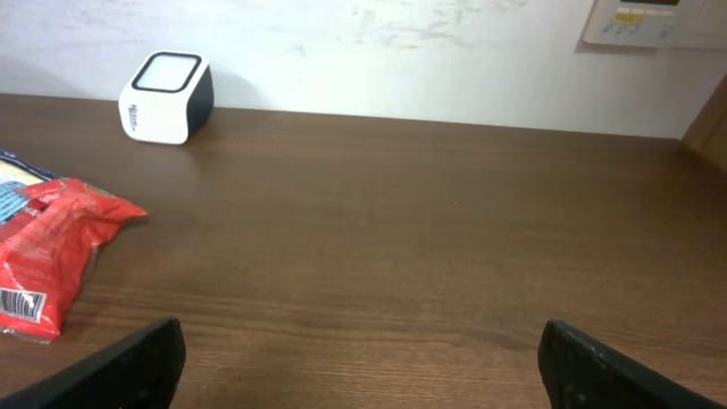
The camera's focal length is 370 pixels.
1. Estimate the left/right move needed to align the gripper with the white barcode label. Report lengths in centimeters. Answer in JSON. Positive means right.
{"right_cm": -23.2}
2. what's the forward distance to the white barcode label from the fingertips along the tool axis
Report lengths in centimeters. Answer in JSON.
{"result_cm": 12.5}
